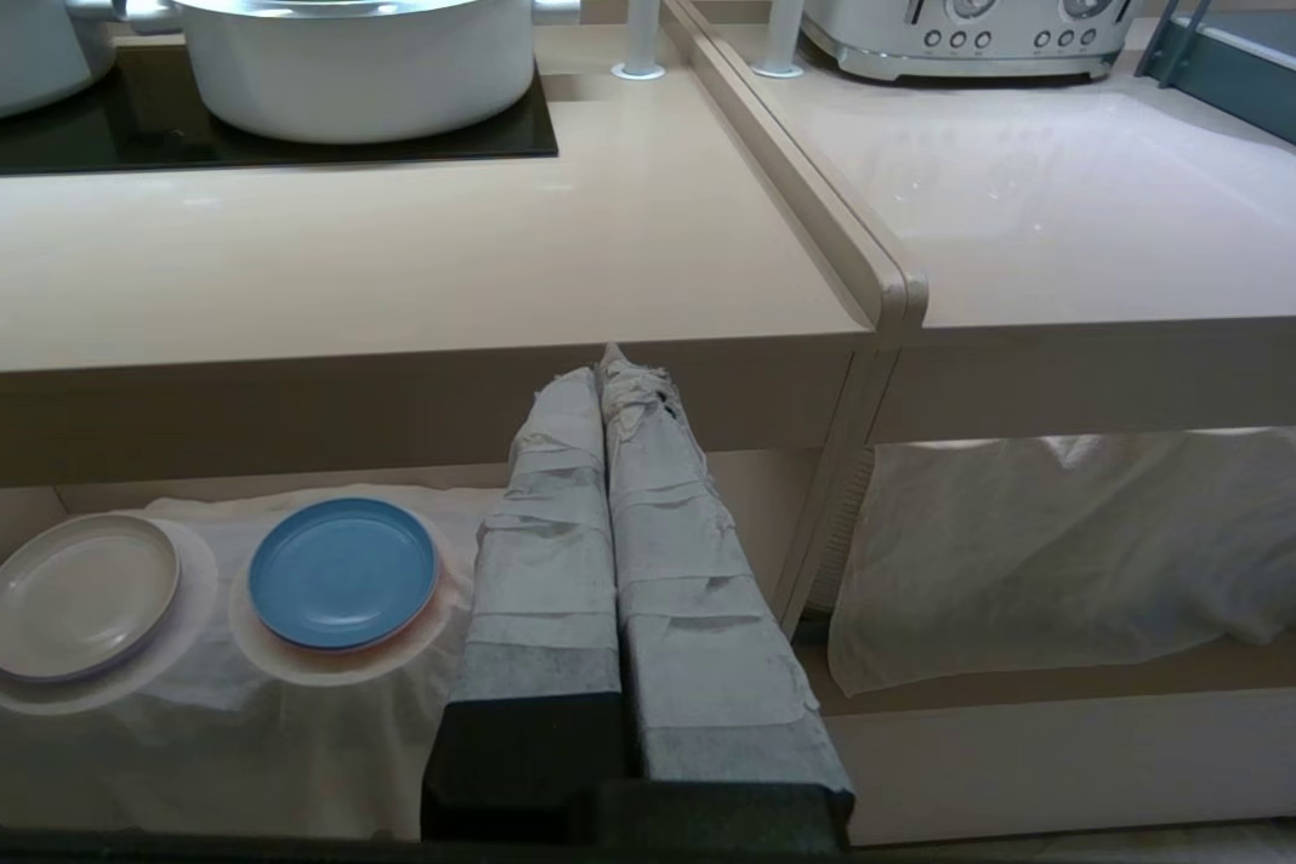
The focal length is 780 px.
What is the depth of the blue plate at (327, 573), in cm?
81.0
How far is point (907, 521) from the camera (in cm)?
74.0
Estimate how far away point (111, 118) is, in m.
0.72
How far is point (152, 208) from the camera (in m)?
0.59
